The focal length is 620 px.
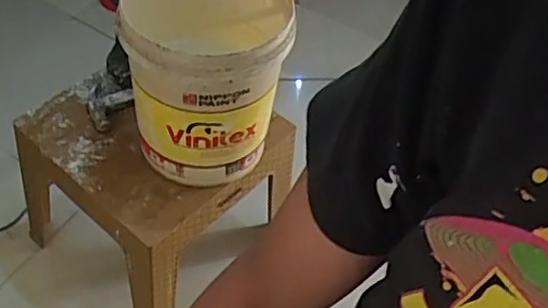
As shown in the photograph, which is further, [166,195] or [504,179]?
[166,195]

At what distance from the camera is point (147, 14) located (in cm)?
112.0

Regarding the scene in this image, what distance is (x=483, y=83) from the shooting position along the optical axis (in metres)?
0.23

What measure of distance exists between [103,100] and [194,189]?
0.956 ft

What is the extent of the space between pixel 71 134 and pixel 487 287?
1.15 m

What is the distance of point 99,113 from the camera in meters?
1.31

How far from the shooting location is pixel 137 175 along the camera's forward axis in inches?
49.22

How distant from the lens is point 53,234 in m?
1.62

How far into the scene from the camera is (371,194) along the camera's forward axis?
31.2cm

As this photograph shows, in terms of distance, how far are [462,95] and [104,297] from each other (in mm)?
1450

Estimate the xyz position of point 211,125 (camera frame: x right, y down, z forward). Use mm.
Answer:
(-113, -52, 1125)

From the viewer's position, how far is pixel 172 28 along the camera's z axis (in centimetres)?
116.3

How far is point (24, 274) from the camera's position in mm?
1536

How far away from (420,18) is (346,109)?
83mm

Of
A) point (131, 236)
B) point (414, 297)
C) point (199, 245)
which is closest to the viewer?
point (414, 297)

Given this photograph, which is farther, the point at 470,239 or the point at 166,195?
the point at 166,195

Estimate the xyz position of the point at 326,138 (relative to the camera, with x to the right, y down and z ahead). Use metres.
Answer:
(0.028, -0.009, 0.344)

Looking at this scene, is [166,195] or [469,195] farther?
[166,195]

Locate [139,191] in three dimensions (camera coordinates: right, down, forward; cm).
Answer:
(-26.7, 7.4, 122.1)

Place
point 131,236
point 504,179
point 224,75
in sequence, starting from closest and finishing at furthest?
point 504,179
point 224,75
point 131,236

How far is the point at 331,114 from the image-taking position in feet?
1.14

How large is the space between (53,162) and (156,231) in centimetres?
25.7

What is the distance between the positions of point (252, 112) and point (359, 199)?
2.748 ft
